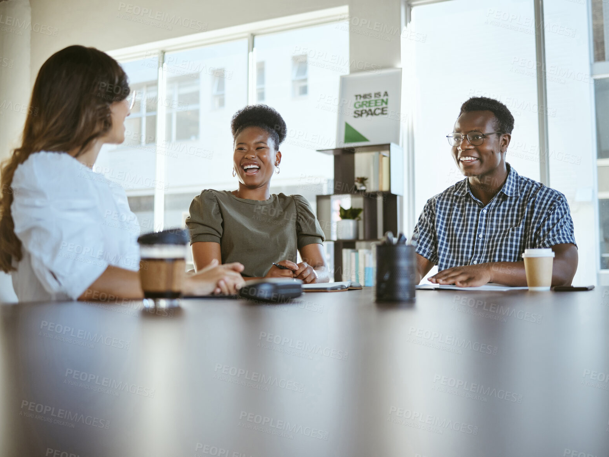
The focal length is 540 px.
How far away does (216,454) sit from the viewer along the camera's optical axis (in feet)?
0.86

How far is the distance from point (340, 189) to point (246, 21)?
6.19 feet

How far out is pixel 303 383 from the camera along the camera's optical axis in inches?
14.0

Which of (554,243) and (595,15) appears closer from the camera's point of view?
(554,243)

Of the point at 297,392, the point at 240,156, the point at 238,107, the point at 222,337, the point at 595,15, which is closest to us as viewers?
the point at 297,392

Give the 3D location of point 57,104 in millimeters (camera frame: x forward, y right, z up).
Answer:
(1296, -593, 297)

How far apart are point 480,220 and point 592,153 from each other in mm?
2327

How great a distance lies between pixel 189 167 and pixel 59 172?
432 cm

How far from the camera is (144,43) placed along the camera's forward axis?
5466 millimetres

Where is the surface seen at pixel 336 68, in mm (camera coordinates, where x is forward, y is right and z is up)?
(4744, 278, 1398)

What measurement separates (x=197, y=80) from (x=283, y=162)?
1346 millimetres

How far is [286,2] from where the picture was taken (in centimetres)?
481

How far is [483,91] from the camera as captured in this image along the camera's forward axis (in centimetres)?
429

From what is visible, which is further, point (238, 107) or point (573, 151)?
point (238, 107)

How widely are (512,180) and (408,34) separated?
8.94 ft

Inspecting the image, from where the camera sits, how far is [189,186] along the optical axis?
542cm

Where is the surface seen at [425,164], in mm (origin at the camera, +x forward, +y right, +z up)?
(4485, 996, 529)

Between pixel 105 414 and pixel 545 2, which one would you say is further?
pixel 545 2

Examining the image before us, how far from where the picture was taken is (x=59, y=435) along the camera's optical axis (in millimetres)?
280

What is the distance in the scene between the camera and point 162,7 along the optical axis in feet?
17.7

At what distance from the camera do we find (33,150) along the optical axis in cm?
125

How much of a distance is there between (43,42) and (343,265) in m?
4.18

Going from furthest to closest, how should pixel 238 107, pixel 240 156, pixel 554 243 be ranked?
pixel 238 107 → pixel 240 156 → pixel 554 243
